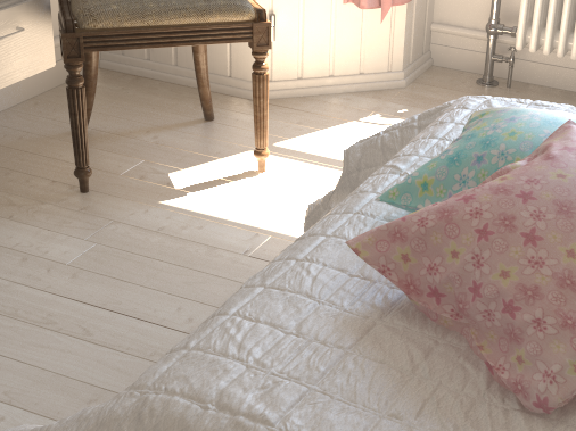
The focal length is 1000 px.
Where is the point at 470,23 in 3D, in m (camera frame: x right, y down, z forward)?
(0.65, -0.69, 3.52)

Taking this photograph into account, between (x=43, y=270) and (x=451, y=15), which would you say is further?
(x=451, y=15)

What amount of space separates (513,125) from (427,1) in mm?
2159

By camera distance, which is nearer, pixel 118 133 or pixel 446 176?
pixel 446 176

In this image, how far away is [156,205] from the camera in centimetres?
259

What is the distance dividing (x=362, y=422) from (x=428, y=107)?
2.33 m

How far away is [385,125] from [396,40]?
40 cm

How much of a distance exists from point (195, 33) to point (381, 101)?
911mm

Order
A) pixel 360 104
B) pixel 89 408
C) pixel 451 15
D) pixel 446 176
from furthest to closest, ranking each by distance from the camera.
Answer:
pixel 451 15 > pixel 360 104 > pixel 446 176 > pixel 89 408

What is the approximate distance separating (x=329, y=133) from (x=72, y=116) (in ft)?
2.67

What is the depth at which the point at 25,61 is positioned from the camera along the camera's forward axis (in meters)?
2.68

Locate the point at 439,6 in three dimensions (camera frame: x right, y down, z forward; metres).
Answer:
(0.54, -0.75, 3.55)

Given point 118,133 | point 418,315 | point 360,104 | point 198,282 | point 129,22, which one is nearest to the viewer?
point 418,315

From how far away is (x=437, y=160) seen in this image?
1.42 meters

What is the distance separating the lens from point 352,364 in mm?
1118

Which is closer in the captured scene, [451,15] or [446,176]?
[446,176]

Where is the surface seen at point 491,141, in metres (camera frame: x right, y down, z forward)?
(0.29, -0.11, 1.41)

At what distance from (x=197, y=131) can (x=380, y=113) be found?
59cm

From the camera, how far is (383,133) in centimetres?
203

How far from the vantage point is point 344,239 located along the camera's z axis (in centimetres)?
139

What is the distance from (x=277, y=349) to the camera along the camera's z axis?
1143 millimetres

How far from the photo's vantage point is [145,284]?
225cm

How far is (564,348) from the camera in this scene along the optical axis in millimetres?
1036
